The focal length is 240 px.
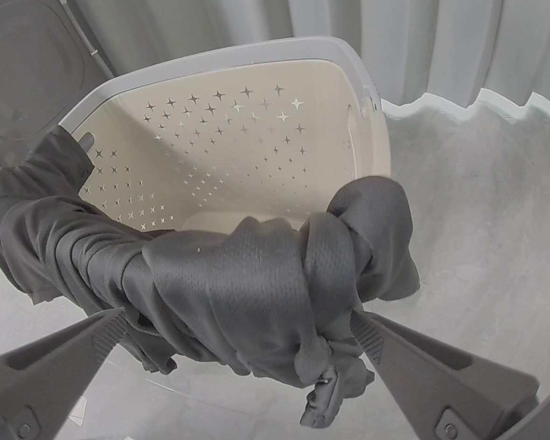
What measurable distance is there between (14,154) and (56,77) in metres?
0.199

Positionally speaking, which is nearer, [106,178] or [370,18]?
[106,178]

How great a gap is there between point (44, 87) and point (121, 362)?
1.989ft

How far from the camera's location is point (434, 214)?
484 millimetres

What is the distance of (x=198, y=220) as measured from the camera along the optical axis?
21.51 inches

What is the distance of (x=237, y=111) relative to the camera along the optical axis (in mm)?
312

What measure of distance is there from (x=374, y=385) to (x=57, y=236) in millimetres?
467

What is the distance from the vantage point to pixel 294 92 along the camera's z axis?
10.77 inches

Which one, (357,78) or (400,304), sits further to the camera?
(400,304)

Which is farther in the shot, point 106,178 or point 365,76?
point 106,178

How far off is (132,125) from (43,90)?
25.7 cm

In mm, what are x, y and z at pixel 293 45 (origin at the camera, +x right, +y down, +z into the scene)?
(27, -188, 226)

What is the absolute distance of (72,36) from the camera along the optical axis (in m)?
0.335

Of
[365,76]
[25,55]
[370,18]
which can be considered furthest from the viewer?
[370,18]

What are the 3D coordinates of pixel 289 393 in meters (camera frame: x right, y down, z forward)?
(0.033, 0.283, 0.359)

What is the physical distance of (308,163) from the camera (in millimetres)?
369

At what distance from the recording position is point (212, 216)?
0.543m

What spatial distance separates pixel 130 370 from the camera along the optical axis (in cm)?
39.5

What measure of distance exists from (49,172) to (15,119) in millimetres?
245

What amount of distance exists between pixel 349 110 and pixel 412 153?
47.2 cm

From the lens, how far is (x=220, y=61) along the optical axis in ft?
0.832

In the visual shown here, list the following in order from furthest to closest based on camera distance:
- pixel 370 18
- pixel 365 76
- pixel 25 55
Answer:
pixel 370 18, pixel 25 55, pixel 365 76

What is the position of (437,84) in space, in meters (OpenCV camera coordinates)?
(0.500, -0.379, 0.595)
